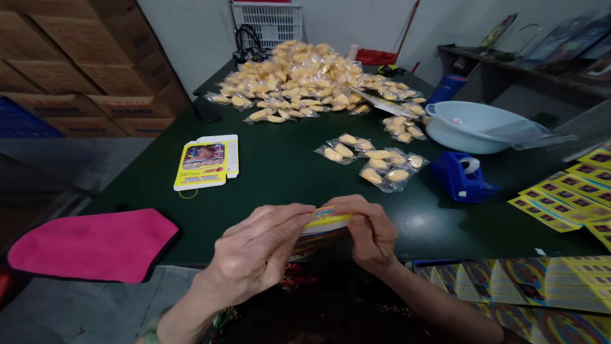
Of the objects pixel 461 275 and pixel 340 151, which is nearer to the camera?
pixel 340 151

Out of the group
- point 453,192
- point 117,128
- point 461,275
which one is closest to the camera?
point 453,192

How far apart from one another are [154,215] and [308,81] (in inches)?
32.47

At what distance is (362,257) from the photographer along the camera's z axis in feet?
0.554

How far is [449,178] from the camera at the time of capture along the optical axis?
416mm

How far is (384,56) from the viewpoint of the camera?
1.598 m

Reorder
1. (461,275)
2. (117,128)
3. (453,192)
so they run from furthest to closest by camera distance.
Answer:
(117,128) → (461,275) → (453,192)

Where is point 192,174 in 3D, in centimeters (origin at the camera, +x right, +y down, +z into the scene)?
(-25.5, 0.8, 39.5)

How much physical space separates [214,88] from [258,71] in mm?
214

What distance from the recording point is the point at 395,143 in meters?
0.635

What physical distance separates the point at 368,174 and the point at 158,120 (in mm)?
1850

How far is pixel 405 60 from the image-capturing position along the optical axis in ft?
6.328

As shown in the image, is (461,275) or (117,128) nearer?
(461,275)

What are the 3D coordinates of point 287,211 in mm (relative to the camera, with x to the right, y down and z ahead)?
(-16, 48, 159)

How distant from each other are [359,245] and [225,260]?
122 mm

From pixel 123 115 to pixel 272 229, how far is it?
2.006 m

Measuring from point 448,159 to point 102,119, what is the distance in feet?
7.702

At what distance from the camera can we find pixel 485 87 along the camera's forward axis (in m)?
1.646

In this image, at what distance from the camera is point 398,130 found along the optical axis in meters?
0.596

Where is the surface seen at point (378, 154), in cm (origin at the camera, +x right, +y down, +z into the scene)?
(19.7, -6.3, 48.3)

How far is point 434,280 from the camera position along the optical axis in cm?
79.7

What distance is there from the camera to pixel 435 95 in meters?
0.740

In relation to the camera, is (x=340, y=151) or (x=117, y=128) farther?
(x=117, y=128)
